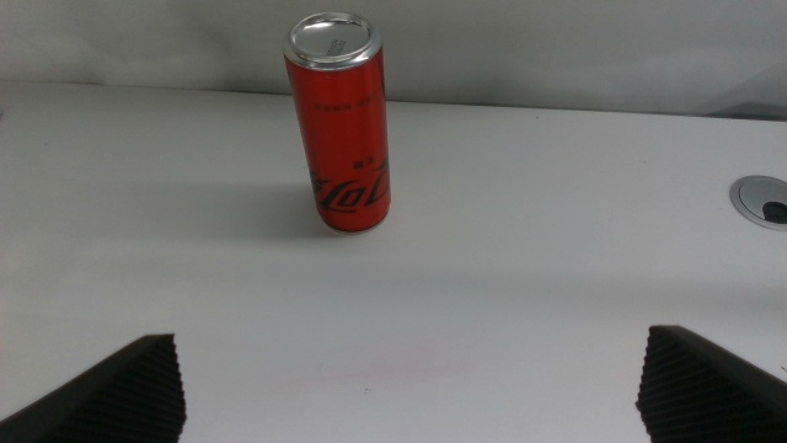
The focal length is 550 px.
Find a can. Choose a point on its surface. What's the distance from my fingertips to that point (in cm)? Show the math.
Where the fingertips would meet: at (419, 374), depth ≈ 11.9 cm
Can: at (335, 41), depth ≈ 32.0 cm
Forward = object depth − fingertip depth = 32.0 − 11.9 = 20.1 cm
Right of the fingertips ≈ -3.6 cm
Down from the fingertips ≈ -13.7 cm
Total distance = √(forward² + right² + down²) = √(20.1² + (-3.6)² + (-13.7)²) = 24.6 cm
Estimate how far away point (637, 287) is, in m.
0.375
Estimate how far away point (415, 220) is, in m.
0.423
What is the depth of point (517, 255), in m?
0.396
